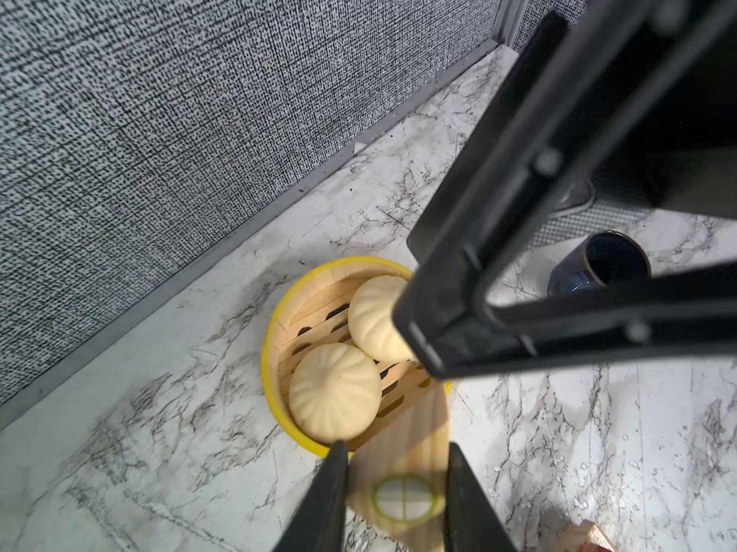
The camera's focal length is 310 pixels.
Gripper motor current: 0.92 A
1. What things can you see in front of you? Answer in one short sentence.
I can see two pale buns, a round basket with a yellow rim, a dark blue cup, a wooden object with a green and white oval on it, large black parts, a grey woven-textured panel and a marbled surface.
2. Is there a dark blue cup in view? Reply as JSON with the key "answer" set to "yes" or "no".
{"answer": "yes"}
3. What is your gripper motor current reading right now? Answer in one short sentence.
My gripper motor current is 0.92 A.
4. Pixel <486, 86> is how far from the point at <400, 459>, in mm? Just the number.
552
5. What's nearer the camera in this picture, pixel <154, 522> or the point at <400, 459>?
point at <400, 459>
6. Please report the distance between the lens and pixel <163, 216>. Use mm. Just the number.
338
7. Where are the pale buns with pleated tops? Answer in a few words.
In the round yellow-rimmed basket.
